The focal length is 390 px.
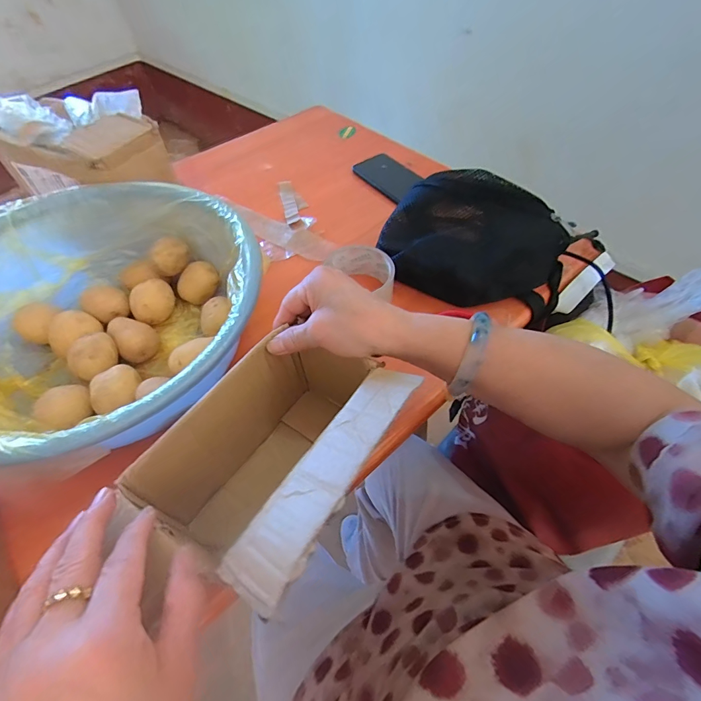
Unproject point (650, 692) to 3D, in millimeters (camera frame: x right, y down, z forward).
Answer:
(147, 168, 190)

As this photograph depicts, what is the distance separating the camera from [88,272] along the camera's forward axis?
0.489m

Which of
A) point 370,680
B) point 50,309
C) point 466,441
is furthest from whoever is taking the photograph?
point 466,441

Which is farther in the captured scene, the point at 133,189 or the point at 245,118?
the point at 245,118

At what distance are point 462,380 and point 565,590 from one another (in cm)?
14.6

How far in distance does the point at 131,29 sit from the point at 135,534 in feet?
7.379

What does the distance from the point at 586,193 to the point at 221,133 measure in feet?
5.328

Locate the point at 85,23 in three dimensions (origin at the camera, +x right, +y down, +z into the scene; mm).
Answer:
(-1093, -1349, 1601)

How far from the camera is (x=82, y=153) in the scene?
0.445 meters

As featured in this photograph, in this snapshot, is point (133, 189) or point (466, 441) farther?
point (466, 441)

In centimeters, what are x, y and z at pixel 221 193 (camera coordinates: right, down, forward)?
(-21.0, -25.5, 63.1)

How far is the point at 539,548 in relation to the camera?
0.471 meters

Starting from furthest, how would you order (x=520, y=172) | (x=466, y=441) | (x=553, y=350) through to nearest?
(x=520, y=172) → (x=466, y=441) → (x=553, y=350)

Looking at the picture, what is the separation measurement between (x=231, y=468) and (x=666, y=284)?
56.9 cm

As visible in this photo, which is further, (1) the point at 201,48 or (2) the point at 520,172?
(1) the point at 201,48

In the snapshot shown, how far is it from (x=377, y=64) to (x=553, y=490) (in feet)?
4.155

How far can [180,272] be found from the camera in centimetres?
47.3

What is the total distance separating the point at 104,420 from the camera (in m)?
0.278

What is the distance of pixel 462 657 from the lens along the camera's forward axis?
24.1 centimetres

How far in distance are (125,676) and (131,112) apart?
0.589 meters

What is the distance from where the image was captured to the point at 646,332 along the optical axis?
0.471 metres

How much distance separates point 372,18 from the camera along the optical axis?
1.108 m

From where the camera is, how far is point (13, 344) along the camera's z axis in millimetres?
433
